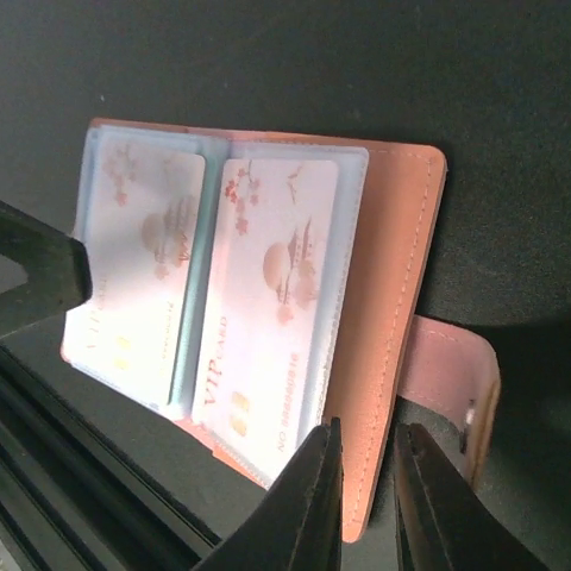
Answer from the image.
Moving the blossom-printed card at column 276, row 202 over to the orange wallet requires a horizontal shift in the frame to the right.
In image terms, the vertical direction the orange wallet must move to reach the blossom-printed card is up.
